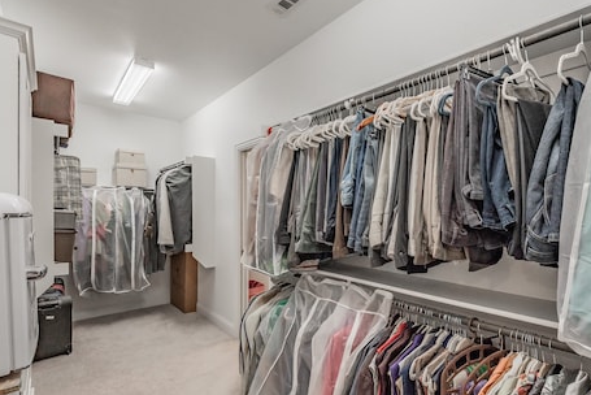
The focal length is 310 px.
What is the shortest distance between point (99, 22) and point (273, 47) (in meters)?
1.25

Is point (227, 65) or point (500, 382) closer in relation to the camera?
point (500, 382)

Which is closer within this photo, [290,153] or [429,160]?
[429,160]

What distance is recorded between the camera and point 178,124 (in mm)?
4618

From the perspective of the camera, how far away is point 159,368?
8.25 feet

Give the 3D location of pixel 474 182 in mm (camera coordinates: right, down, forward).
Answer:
(570, -44, 1016)

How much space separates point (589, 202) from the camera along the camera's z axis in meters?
0.76

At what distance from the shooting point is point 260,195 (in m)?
2.03

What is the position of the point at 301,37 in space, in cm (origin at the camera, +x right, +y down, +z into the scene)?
(4, -120, 245)

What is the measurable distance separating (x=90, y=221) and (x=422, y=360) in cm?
352

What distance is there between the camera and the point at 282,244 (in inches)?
73.6

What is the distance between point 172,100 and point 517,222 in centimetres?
376

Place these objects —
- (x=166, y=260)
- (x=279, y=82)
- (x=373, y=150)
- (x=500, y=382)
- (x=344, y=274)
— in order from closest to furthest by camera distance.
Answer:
(x=500, y=382)
(x=373, y=150)
(x=344, y=274)
(x=279, y=82)
(x=166, y=260)

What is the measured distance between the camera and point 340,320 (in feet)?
5.08

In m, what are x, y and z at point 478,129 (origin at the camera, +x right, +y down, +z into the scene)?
(0.61, -0.22, 1.07)

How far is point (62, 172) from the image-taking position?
2129 millimetres

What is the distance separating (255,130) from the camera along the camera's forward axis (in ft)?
10.0

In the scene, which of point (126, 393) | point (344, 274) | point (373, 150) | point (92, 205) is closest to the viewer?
point (373, 150)

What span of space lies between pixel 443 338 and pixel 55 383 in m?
2.75

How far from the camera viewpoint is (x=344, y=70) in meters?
2.13

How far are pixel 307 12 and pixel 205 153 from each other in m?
2.22

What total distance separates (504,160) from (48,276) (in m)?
2.23

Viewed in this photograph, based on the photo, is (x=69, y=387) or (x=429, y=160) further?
(x=69, y=387)
